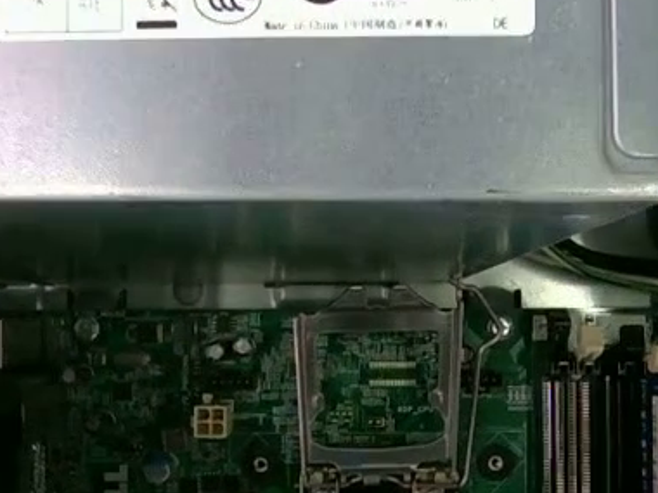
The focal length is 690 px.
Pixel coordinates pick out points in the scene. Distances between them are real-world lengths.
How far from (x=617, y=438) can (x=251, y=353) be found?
118 millimetres

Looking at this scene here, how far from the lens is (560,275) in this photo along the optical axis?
8.99 inches

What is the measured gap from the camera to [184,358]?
0.714 feet

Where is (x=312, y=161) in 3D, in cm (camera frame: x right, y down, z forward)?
(-0.2, -1.0, 8.1)

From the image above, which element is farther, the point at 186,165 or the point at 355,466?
the point at 355,466

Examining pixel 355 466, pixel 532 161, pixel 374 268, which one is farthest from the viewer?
pixel 355 466

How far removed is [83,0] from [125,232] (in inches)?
1.42

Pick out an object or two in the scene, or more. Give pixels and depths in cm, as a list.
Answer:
- power supply [222, 83]: 8.2 cm

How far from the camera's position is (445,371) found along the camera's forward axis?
215mm

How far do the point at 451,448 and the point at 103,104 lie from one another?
16.4cm

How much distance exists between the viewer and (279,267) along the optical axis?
0.172m

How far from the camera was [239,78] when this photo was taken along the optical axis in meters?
0.082

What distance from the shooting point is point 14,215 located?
0.092 metres

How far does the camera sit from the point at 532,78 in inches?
3.22

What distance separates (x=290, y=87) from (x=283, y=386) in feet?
0.490

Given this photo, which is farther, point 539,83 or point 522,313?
point 522,313

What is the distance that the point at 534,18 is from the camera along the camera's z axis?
83 millimetres

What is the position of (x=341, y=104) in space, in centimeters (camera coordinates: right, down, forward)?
(0.2, -1.6, 8.2)
